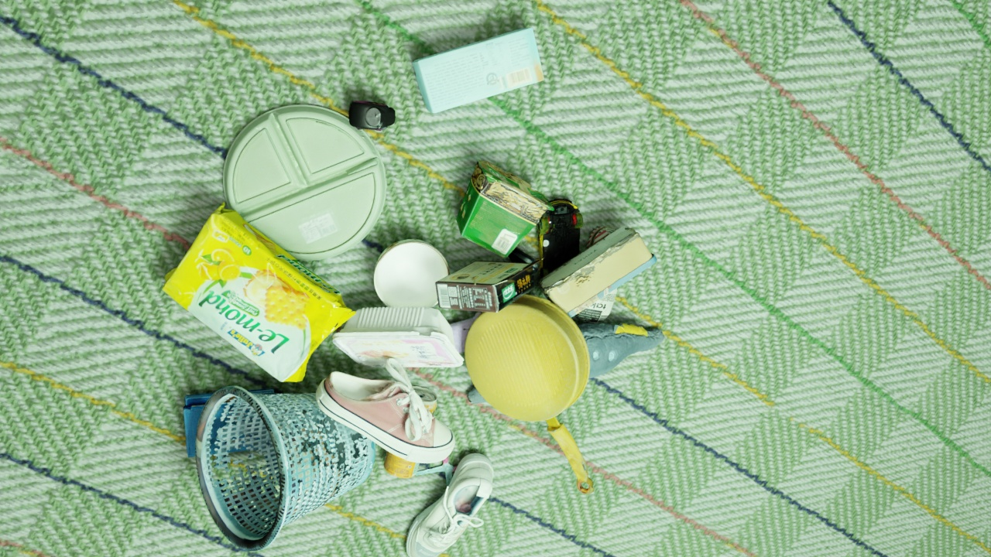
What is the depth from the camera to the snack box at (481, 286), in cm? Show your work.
Edge pixels: (435, 285), (537, 284)
True size across the line of sight ~ 14.9 cm
Apparent size = sqrt((537 - 435)**2 + (285 - 284)**2) = 102 px
Focal length ~ 710 px
Distance from the camera = focal length * true size / apparent size = 710 * 14.9 / 102 = 103.7 cm
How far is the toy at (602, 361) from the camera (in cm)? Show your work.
Edge pixels: (467, 394), (663, 335)
True size across the line of sight ~ 33.8 cm
Apparent size = sqrt((663 - 467)**2 + (394 - 335)**2) = 205 px
Distance from the camera = focal length * true size / apparent size = 710 * 33.8 / 205 = 117.1 cm
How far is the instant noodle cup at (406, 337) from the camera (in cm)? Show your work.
Edge pixels: (332, 337), (453, 337)
True size across the line of sight ~ 18.2 cm
Apparent size = 453 - 332 = 121 px
Distance from the camera = focal length * true size / apparent size = 710 * 18.2 / 121 = 106.8 cm
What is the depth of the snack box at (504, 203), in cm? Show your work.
Edge pixels: (473, 169), (551, 208)
True size across the line of sight ~ 12.9 cm
Apparent size = sqrt((551 - 473)**2 + (208 - 169)**2) = 87 px
Distance from the camera = focal length * true size / apparent size = 710 * 12.9 / 87 = 105.3 cm
